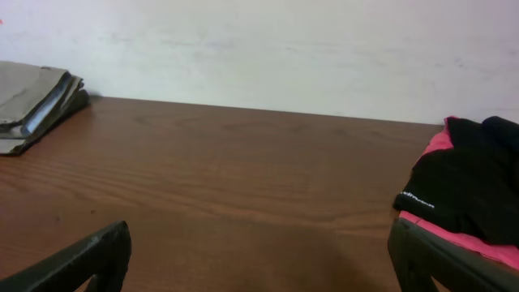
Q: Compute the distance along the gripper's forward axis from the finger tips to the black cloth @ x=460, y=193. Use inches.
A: 8.9 inches
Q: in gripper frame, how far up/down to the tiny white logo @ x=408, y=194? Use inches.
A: down by 5.4 inches
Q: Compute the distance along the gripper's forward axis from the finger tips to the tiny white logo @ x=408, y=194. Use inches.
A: 8.9 inches
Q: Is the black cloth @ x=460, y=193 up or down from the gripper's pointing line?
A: down
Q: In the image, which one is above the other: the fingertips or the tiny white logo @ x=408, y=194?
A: the tiny white logo @ x=408, y=194
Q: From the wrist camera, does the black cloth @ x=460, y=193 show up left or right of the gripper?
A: right
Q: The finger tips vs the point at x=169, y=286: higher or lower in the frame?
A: higher
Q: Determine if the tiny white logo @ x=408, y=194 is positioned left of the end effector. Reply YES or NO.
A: NO
